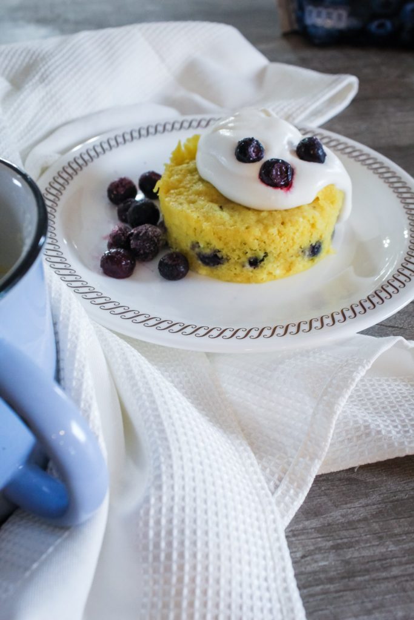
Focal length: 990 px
Question: Find the true width of the yellow mug cake seen at column 252, row 199. I need it in centimetres. Round it.
Answer: 8 cm.

